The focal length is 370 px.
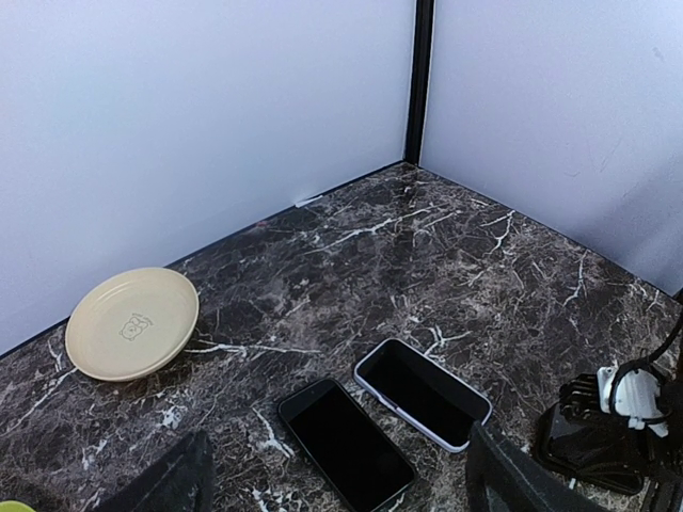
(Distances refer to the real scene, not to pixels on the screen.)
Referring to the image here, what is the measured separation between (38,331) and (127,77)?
16.01 inches

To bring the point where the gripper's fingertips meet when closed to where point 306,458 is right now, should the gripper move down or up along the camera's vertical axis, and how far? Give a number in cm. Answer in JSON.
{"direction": "down", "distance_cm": 14.2}

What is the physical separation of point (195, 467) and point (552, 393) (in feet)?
1.402

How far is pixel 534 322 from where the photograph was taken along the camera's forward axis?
0.454 m

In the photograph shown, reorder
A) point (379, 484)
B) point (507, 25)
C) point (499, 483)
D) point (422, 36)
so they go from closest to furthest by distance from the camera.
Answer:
point (499, 483), point (379, 484), point (507, 25), point (422, 36)

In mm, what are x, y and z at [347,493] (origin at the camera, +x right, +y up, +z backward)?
(13, -216, -288)

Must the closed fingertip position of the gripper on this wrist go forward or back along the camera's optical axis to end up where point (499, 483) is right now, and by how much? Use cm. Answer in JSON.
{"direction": "back", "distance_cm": 2.3}

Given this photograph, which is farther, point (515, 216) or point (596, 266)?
point (515, 216)

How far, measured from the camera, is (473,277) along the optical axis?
531 mm

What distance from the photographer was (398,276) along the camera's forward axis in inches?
21.03

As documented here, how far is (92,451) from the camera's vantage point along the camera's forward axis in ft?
0.993

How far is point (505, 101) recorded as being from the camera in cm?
67.4

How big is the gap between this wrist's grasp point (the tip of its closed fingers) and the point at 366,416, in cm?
28.1

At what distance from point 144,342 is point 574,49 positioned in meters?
0.859

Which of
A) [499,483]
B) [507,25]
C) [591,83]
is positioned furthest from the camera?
[507,25]

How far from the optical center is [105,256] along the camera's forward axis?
488 millimetres

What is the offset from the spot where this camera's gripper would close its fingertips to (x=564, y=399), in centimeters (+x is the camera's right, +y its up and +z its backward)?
(16.2, -4.7, -12.0)

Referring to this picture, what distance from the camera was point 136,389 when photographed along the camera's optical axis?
37.4 centimetres

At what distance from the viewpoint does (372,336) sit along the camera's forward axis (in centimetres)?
44.7

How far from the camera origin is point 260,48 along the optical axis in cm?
51.3

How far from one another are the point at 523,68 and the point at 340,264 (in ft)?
1.783

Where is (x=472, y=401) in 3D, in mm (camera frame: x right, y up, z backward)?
(150, -155, -356)

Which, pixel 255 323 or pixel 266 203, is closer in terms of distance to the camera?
pixel 255 323

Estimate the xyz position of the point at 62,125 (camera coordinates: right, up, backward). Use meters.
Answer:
(-0.351, 0.172, -0.364)

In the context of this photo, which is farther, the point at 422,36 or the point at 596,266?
the point at 422,36

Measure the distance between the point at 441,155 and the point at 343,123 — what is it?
296 mm

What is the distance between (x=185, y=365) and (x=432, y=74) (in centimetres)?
79.4
